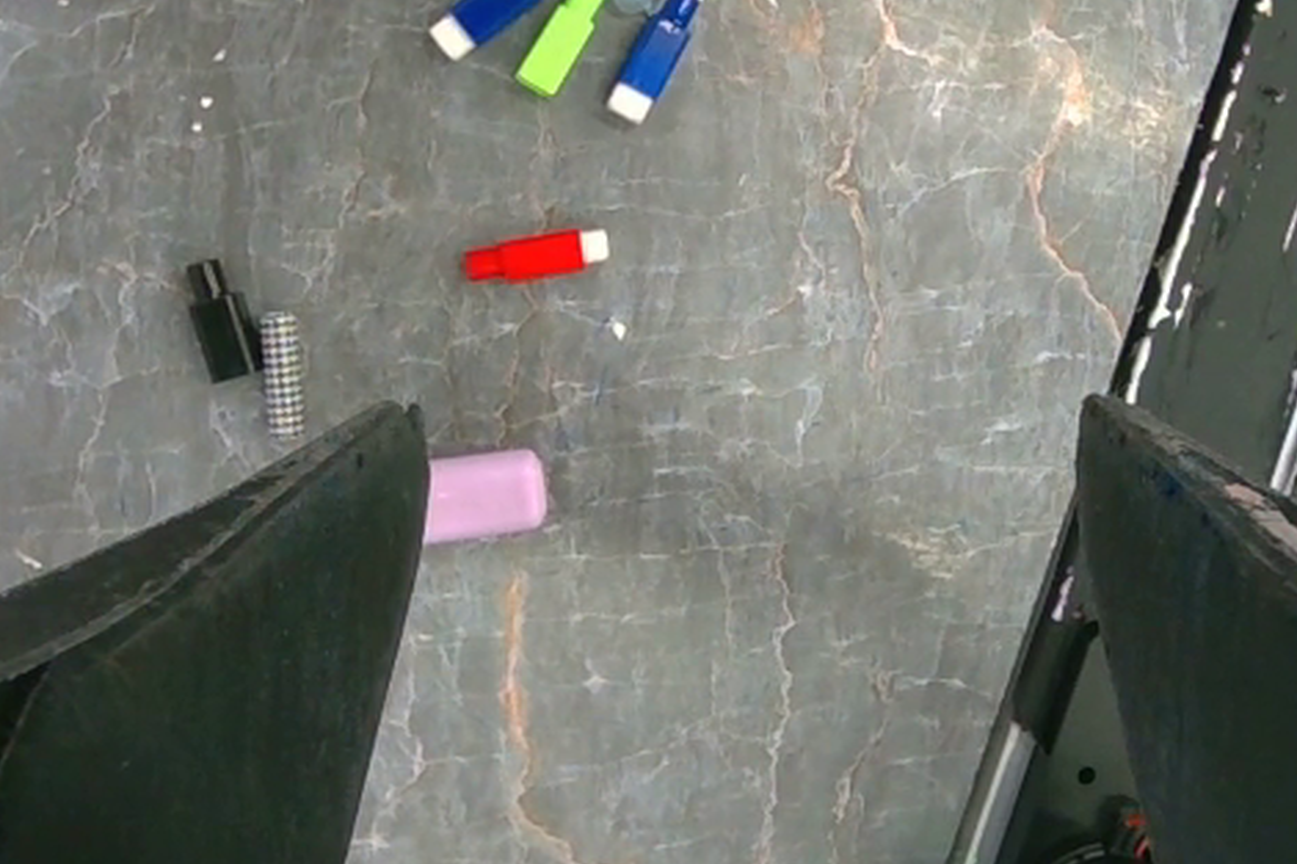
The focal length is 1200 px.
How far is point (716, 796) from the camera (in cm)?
37.4
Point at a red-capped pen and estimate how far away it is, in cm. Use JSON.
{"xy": [533, 258], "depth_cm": 34.0}
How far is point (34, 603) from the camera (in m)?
0.087
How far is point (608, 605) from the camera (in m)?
0.363
